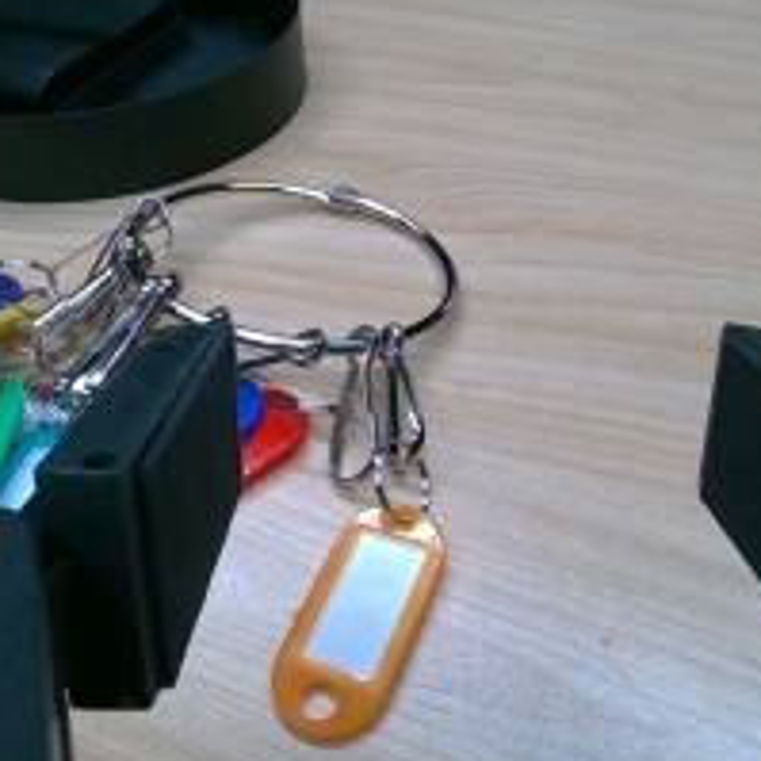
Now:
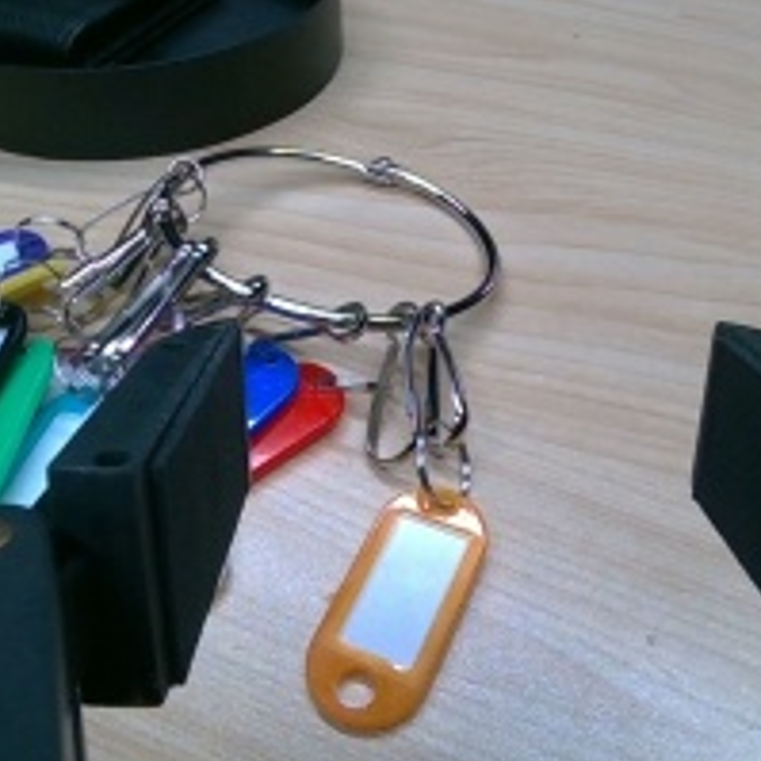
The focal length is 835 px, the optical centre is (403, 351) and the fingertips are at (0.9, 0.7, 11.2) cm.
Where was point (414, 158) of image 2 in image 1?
[376, 185]
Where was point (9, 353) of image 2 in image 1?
out of view
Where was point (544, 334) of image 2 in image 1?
[503, 350]
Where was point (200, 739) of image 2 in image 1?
[170, 756]
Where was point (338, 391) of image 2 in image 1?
[301, 415]
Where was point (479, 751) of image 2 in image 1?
[439, 755]
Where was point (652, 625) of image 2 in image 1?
[607, 627]
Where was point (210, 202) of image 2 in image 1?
[176, 237]
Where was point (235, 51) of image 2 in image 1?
[202, 89]
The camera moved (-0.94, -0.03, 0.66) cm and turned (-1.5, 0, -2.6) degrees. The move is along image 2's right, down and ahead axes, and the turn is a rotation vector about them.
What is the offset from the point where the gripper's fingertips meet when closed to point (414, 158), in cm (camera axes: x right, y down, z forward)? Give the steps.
Match in image 1: (376, 185)
Lens distortion: small
Corrected for the turn = (376, 185) rotated by (1.5, 0, 2.6) degrees = (384, 161)
Parallax in x = 384 - 414 = -30 px
Pixels from centre = 384 - 403 = -19 px
Depth = (focal length · move right - pixels from centre · move ahead) / parallax = (835 · (-0.94) - (-19) · 0.66) / (-30) = (-784.9 - (-12.54)) / (-30) = -772.36 / (-30) = 25.7 cm
Right of the camera = (x - centre x) · depth / focal length = (414 - 403) · 25.7 / 835 = 0.3 cm
Down from the camera = (y - centre y) · depth / focal length = (158 - 351) · 25.7 / 835 = -5.9 cm
From the fingertips = (right, down, depth) - fingertips = (0.3, -5.9, 25.7) - (0.9, 0.7, 11.2) = (-0.6, -6.6, 14.5) cm
Between the fingers? no
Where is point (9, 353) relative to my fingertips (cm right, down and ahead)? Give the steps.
Match in image 1: out of view, so can't triangulate
Depth ≈ 17.5 cm
Right of the camera = (x - centre x) · depth / focal length = (9 - 403) · 17.5 / 835 = -8.3 cm
Down from the camera = (y - centre y) · depth / focal length = (353 - 351) · 17.5 / 835 = 0.0 cm
From the fingertips = (right, down, depth) - fingertips = (-8.3, 0.0, 17.5) - (0.9, 0.7, 11.2) = (-9.2, -0.7, 6.3) cm
Between the fingers? no
